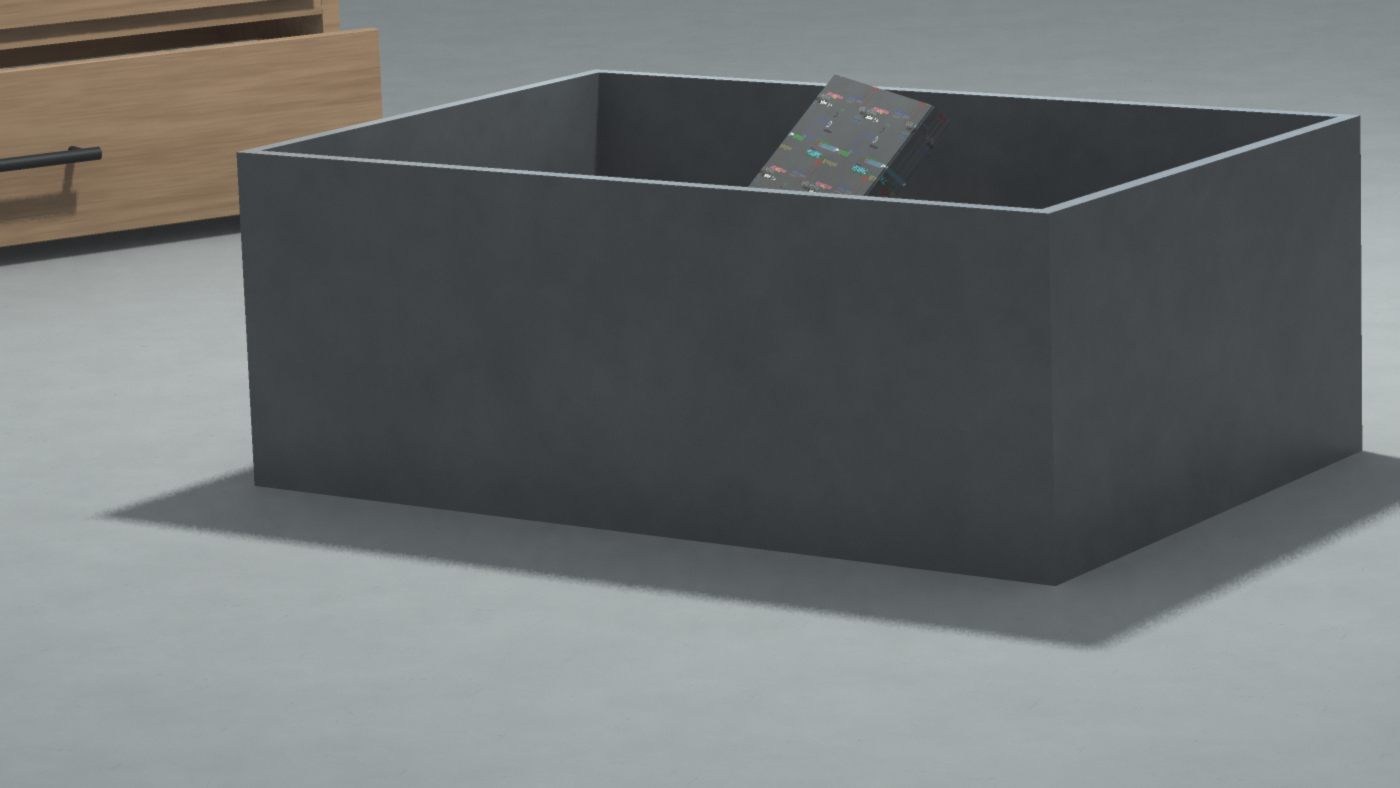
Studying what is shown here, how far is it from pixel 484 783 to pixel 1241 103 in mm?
2328

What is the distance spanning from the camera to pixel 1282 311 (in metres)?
2.98

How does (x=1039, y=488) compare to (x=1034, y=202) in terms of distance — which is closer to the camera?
(x=1039, y=488)

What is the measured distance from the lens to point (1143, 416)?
111.91 inches

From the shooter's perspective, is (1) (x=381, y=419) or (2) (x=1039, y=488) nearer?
(2) (x=1039, y=488)

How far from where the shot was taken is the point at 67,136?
394.7 centimetres

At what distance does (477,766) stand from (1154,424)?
590 millimetres

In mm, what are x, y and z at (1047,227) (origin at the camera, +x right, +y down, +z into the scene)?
(199, -95, 2729)

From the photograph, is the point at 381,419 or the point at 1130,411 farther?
the point at 381,419

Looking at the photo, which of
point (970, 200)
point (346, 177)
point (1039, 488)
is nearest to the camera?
point (1039, 488)

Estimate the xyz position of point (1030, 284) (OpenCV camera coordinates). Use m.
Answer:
(0.190, -0.063, 2.743)

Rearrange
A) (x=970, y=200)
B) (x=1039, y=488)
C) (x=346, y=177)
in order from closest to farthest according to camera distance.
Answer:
(x=1039, y=488) → (x=346, y=177) → (x=970, y=200)

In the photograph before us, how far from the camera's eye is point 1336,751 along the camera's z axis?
2418 mm

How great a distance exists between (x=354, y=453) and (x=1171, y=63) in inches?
78.98

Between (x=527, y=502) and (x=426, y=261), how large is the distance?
0.538ft

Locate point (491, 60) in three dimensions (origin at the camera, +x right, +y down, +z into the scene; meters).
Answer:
(-0.223, -0.356, 5.089)

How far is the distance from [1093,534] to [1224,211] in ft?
0.78

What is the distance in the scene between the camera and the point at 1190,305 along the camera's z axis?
9.449 feet

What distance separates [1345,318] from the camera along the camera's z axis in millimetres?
3057

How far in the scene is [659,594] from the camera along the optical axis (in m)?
2.78

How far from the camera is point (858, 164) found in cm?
303.1

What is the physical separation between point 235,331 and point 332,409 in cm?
59.1

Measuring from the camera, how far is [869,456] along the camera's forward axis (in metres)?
2.83
